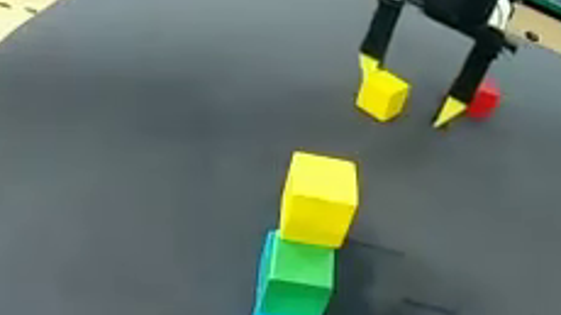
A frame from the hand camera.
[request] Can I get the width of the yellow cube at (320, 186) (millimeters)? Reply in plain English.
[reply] Probably around 33 mm.
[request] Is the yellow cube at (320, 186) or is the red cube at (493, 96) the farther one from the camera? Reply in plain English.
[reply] The red cube.
